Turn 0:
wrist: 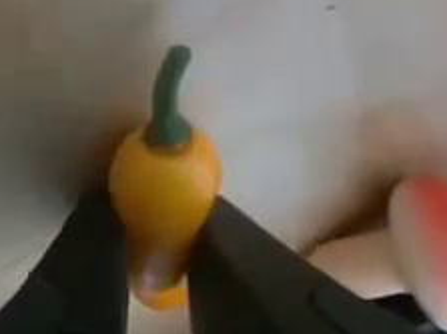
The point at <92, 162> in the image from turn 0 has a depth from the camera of 10.1 cm.
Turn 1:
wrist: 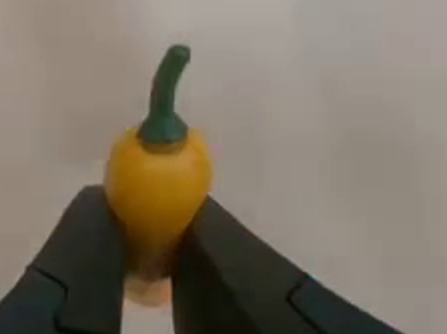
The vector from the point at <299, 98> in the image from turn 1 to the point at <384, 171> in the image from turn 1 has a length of 3.8 cm.
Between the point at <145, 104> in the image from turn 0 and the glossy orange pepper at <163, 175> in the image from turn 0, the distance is 1.1 cm.
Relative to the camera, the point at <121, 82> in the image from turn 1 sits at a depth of 23.3 cm.
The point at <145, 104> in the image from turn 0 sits 9.6 cm from the camera.
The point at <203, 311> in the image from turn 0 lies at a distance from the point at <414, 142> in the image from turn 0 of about 6.1 cm.
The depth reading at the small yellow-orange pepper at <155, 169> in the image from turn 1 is 8.8 cm.
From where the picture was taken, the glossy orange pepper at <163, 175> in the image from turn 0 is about 9.2 cm away.
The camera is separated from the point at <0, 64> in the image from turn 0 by 8.0 cm.
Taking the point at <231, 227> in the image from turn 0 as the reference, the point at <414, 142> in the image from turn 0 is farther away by 4.1 cm.
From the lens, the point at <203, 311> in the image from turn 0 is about 9.4 cm away.
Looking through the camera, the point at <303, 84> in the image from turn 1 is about 23.3 cm away.
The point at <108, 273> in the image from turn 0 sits 7.5 cm from the camera.
